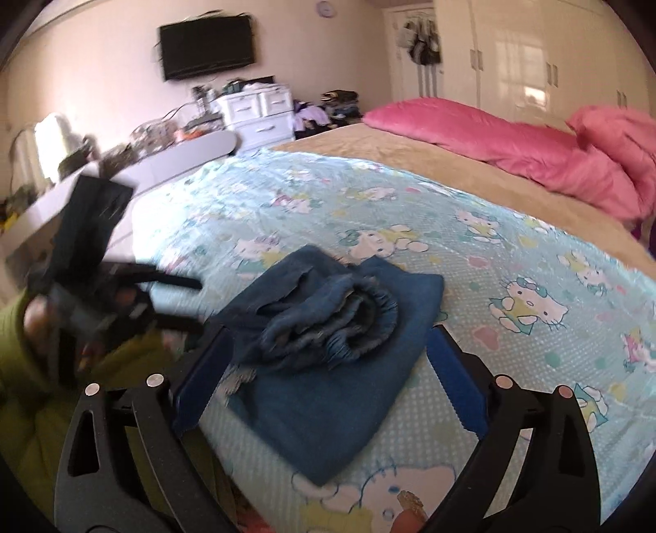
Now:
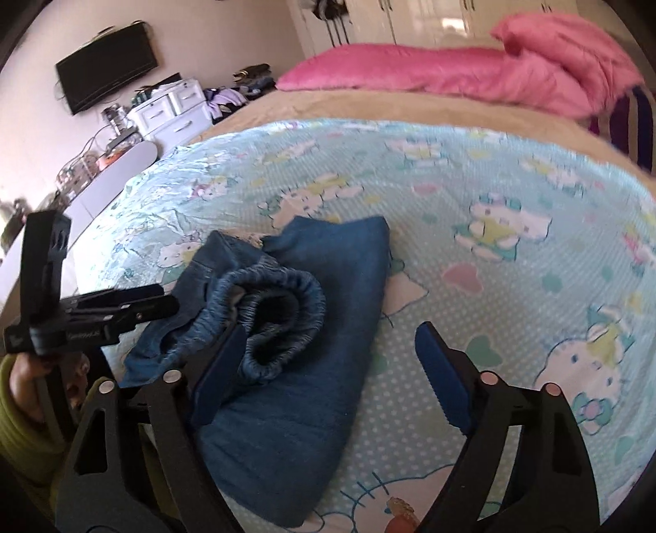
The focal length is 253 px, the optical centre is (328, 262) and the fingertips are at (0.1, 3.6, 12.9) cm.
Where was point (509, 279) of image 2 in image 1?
[520, 347]
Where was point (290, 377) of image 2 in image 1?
[350, 371]
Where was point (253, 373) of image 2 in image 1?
[340, 353]
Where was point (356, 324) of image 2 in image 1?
[405, 349]
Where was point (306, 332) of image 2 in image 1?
[376, 339]
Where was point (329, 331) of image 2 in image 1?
[386, 348]
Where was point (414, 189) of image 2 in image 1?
[469, 259]
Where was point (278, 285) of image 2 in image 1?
[373, 299]
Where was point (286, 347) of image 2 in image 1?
[360, 344]
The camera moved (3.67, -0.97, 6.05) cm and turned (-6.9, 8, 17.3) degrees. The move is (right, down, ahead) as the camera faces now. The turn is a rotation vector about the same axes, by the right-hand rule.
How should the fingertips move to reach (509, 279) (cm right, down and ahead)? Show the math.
In image 1: (520, 347)
Lens distortion: too large to triangulate
Depth by eye ~ 16.6 cm
Right of the camera ~ 14.6 cm
Down from the camera ~ 1.3 cm
From the fingertips = (right, down, depth) - fingertips = (14.6, 1.3, 16.6) - (0.1, 3.6, 12.9) = (14.5, -2.3, 3.7) cm
Would the fingertips close on that exact spot? no
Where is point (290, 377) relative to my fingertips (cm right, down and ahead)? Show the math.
In image 1: (350, 371)
Lens distortion: too large to triangulate
Depth by eye ~ 14.9 cm
Right of the camera ~ -2.4 cm
Down from the camera ~ 7.4 cm
From the fingertips = (right, down, depth) - fingertips = (-2.4, 7.4, 14.9) - (0.1, 3.6, 12.9) = (-2.5, 3.8, 2.0) cm
Would the fingertips close on that exact spot? no
